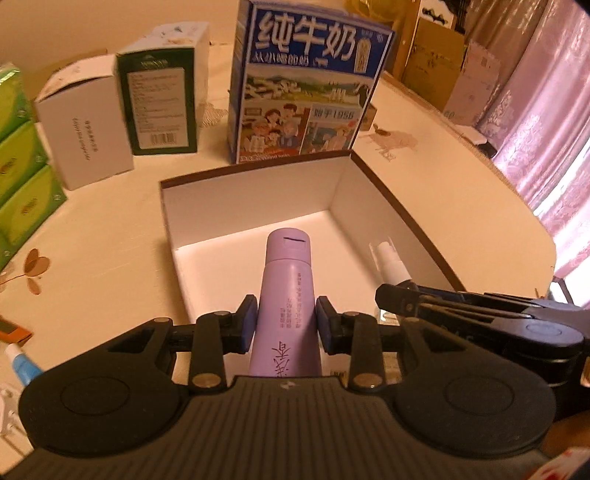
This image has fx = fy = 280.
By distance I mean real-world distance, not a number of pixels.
### Please compute the straight-line distance between point <367, 245> and point <133, 93>.
42.9 cm

### What's the camera's distance to the blue milk carton at <302, 88>?
37.1 cm

### What distance separates the open brown box at <255, 207> from the camera?
34.9 cm

### Tell me the distance from the viewpoint to point <444, 23>.
86.4 cm

### Depth estimate for the purple tube at <286, 295>, please.
13.9 cm

